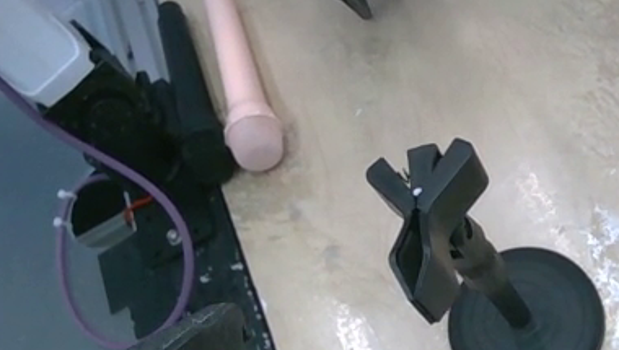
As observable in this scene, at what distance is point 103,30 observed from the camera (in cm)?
84.2

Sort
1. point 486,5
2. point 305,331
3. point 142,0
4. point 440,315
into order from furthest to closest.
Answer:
point 142,0, point 486,5, point 305,331, point 440,315

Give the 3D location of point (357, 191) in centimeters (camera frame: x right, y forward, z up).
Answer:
(4.1, 59.5, -1.4)

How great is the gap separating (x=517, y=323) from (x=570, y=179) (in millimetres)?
123

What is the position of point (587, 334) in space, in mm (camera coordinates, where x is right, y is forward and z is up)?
(185, 445, -107)

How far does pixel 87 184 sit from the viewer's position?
0.732m

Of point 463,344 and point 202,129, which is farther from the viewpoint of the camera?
point 202,129

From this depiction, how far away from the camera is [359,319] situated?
0.541m

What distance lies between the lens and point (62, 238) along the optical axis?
71.9 cm

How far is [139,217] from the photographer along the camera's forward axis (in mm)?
677

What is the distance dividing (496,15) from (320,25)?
0.176 metres

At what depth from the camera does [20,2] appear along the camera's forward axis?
533mm

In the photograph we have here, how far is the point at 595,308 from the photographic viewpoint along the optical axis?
17.76 inches

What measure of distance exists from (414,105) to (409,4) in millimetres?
112

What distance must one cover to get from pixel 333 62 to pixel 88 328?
319 millimetres

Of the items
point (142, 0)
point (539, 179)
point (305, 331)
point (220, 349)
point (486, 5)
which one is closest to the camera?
point (220, 349)

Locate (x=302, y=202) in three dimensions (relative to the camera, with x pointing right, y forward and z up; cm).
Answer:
(-0.4, 61.7, -2.4)

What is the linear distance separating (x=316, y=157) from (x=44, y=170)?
0.308 m

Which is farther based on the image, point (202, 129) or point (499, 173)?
point (202, 129)

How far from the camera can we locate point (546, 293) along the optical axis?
0.471 metres

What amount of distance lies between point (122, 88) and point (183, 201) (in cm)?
11.6

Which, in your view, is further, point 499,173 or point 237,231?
point 237,231

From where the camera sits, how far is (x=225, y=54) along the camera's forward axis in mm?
694
